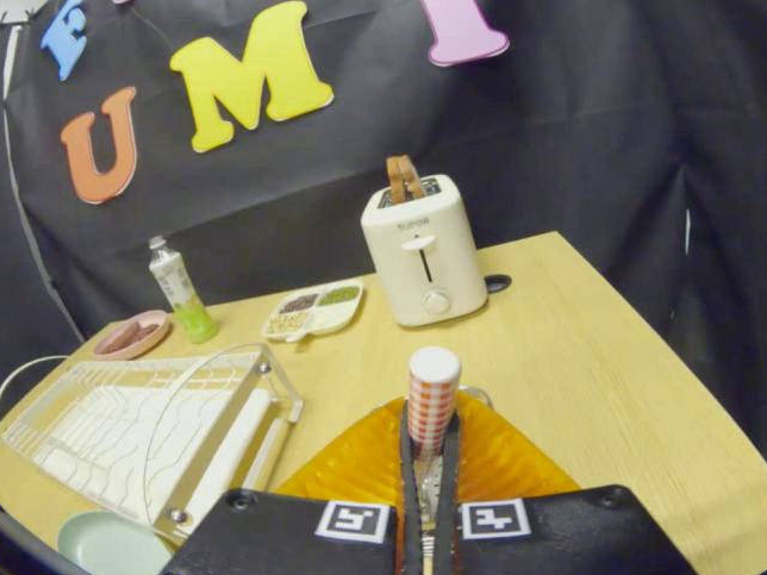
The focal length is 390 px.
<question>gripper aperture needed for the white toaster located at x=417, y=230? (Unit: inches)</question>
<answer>4.4 inches</answer>
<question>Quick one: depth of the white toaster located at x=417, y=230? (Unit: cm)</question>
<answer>40.4 centimeters</answer>
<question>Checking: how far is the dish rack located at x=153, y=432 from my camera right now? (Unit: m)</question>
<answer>0.284 meters</answer>
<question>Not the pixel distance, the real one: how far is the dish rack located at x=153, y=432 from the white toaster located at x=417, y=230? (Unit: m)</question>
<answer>0.403 meters</answer>
